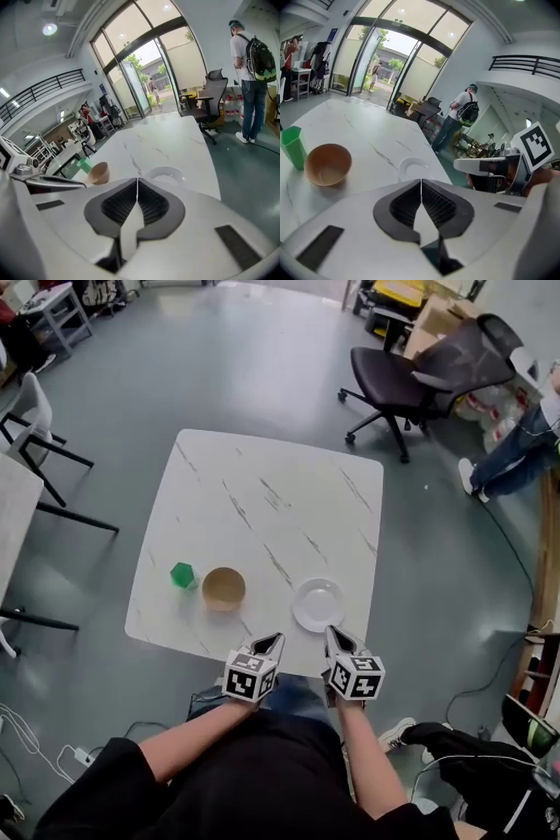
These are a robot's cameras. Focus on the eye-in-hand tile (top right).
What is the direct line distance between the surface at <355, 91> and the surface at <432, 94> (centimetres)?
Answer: 278.0 centimetres.
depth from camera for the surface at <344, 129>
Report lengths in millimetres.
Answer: 272 millimetres.
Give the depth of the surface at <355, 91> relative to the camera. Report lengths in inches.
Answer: 89.7 inches.
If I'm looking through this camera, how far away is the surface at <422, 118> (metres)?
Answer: 1.597 metres.
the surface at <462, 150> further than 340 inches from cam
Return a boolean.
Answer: False
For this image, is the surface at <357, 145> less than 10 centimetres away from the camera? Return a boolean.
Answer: False
